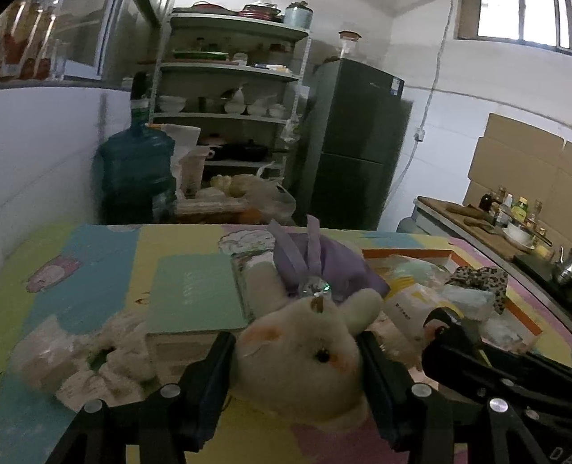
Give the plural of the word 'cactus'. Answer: Cacti or cactuses
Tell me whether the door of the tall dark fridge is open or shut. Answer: The fridge door is shut.
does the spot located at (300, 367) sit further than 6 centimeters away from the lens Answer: yep
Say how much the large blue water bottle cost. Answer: I can't tell the bottle's price from the photo.
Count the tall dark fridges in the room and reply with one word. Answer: One
